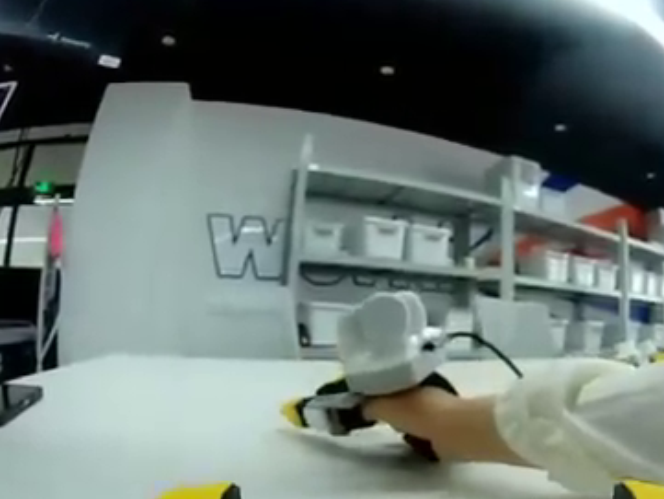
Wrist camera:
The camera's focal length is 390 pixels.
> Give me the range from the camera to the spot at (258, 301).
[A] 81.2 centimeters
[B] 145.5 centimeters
B
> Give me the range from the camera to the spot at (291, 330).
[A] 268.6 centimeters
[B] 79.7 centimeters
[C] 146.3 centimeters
C
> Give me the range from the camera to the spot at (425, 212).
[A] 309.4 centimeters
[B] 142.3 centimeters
A
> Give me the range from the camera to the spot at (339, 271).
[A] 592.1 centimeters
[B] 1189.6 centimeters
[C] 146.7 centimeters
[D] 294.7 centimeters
D
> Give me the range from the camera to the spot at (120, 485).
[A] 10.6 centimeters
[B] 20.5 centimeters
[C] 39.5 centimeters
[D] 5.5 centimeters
B
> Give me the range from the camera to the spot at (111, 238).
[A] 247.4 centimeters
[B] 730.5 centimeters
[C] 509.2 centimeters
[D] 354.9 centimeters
A
